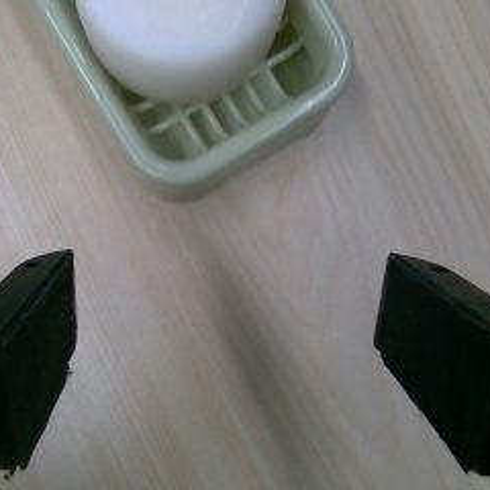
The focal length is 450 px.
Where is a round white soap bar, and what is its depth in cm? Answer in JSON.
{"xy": [178, 47], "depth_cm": 12.7}
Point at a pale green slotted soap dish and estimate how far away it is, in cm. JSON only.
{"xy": [188, 143], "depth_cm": 16.6}
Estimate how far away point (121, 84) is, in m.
0.152
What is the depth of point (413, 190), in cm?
17.7
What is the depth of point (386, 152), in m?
0.178
